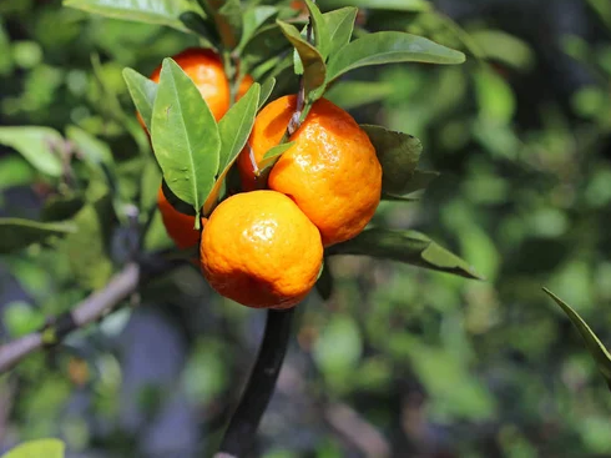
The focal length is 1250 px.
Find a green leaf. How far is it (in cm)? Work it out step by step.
Location: (185, 136)
Edges: (170, 59), (198, 210)
Apparent span = √((198 - 170)² + (210 - 59)²) = 154 px
Actual span ≈ 4.6 cm
Depth = focal length × actual span / apparent span = 1250 × 4.6 / 154 = 37.3 cm
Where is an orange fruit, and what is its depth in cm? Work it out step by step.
Location: (319, 166)
Edges: (264, 107), (369, 220)
Apparent span = √((369 - 264)² + (220 - 107)²) = 154 px
Actual span ≈ 4.5 cm
Depth = focal length × actual span / apparent span = 1250 × 4.5 / 154 = 36.5 cm
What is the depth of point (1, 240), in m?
0.45
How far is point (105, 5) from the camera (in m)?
0.43
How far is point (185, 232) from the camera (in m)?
0.41
